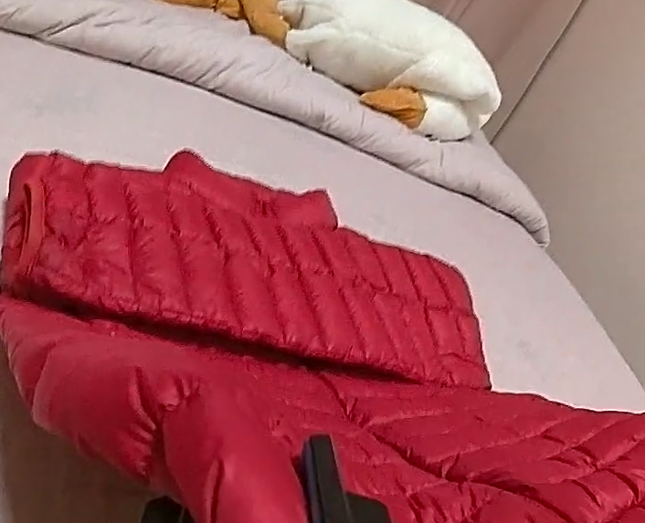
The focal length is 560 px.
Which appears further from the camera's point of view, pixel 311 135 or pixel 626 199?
pixel 626 199

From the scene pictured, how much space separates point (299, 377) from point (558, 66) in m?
1.71

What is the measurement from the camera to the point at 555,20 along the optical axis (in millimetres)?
1628

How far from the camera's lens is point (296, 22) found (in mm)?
1014

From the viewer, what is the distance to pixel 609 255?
1362mm

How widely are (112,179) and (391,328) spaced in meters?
0.24

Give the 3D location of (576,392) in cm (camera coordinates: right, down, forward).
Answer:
(33.0, 16.2, 65.8)

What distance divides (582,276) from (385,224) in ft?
3.01

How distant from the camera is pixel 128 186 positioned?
15.40 inches

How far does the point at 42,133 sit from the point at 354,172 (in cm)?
48.8

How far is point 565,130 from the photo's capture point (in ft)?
5.25

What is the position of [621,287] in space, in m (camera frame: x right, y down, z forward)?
(0.774, 0.053, 1.302)

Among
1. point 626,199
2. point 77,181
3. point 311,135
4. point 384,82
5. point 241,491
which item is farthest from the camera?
point 626,199

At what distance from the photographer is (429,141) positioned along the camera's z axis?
40.97 inches

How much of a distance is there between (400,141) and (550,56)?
1075mm

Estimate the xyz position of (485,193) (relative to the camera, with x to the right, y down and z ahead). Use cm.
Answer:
(32.4, -13.7, 107.7)

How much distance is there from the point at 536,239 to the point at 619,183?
0.46m

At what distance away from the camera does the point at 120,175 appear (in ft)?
1.30

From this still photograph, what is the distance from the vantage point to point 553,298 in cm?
88.0

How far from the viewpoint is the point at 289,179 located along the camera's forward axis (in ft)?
2.38

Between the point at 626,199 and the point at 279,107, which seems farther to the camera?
the point at 626,199

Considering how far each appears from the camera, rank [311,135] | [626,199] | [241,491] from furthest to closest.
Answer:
[626,199] → [311,135] → [241,491]

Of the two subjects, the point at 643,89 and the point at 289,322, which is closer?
the point at 289,322
